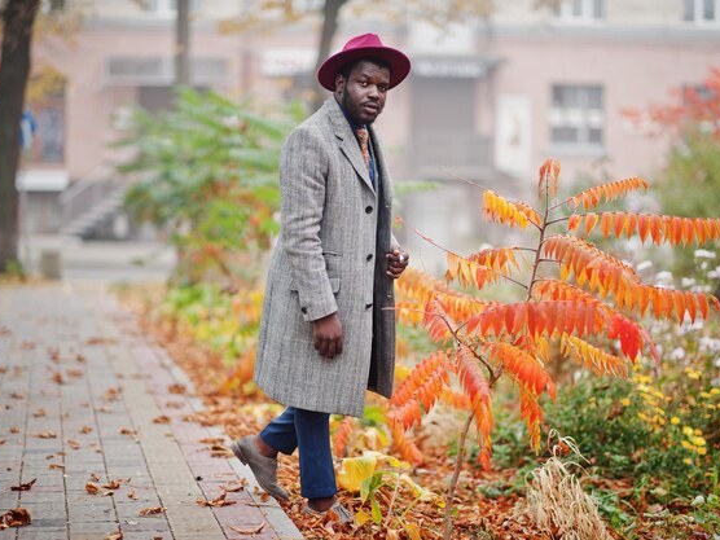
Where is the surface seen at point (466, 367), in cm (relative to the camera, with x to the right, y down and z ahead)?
(41, 37, 369)

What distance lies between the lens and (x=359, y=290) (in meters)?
4.24

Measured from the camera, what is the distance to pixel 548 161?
3.98 metres

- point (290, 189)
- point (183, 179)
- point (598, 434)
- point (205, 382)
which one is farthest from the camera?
point (183, 179)

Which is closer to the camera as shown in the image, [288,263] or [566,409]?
[288,263]

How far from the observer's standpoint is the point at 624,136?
117 feet

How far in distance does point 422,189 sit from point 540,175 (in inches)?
154

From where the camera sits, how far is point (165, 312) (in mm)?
12913

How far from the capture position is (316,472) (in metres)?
4.39

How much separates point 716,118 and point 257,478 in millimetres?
12100

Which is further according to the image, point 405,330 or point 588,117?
point 588,117

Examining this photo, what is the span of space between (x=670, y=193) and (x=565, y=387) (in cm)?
839

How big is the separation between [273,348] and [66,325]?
7.74 m

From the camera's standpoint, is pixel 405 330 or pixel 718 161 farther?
pixel 718 161

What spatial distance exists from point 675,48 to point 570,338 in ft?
109

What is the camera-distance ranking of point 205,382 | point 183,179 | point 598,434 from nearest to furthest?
1. point 598,434
2. point 205,382
3. point 183,179

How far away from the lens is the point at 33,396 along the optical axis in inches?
277

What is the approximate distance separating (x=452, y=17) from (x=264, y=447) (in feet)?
52.4

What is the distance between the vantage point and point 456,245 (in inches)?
1216

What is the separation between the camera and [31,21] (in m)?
17.3

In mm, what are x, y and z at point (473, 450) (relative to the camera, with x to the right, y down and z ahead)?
(728, 1157, 6211)

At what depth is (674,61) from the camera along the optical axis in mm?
35033

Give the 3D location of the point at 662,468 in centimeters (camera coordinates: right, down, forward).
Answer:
(170, 111, 542)
